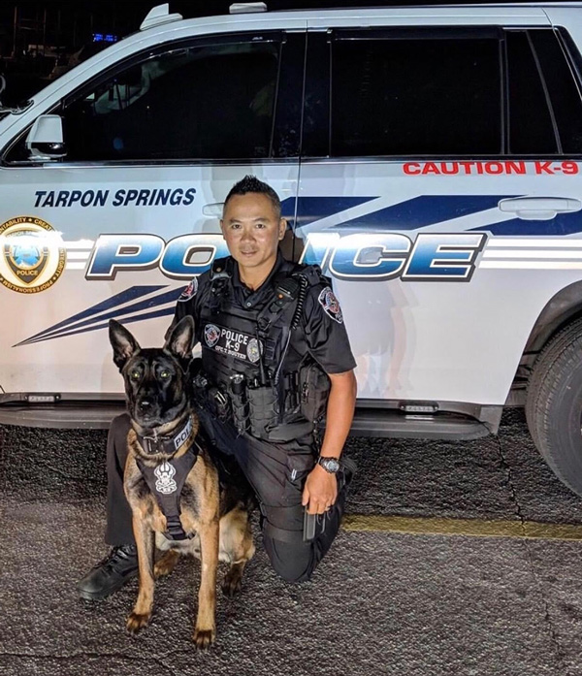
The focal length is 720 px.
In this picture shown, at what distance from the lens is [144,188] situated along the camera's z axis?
2.86 meters

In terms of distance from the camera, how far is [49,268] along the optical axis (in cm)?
289

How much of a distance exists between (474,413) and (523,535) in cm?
52

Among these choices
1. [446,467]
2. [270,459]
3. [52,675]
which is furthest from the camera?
[446,467]

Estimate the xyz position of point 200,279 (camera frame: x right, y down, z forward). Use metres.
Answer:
(-0.33, -0.21, 2.60)

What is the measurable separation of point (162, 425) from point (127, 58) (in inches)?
61.0

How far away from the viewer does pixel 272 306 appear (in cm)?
240

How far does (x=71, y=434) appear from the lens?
372 centimetres

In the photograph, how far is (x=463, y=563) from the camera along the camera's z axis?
2.75 m

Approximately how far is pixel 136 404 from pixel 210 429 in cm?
56

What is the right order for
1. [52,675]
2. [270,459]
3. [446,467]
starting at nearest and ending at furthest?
[52,675], [270,459], [446,467]

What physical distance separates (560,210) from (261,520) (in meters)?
1.67

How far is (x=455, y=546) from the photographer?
9.35 ft

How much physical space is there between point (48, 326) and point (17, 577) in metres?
0.99

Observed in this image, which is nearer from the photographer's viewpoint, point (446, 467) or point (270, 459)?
point (270, 459)

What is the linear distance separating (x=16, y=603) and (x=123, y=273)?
128 cm

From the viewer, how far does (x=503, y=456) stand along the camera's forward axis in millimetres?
3555

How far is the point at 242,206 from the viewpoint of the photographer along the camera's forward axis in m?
2.38

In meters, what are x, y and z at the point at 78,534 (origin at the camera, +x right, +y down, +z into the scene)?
(-0.87, 0.80, 2.92)

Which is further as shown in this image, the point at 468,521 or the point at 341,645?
the point at 468,521

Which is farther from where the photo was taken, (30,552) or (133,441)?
(30,552)

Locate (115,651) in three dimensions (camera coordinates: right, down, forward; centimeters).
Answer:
(-56, 100, 230)

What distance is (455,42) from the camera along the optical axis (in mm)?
2910
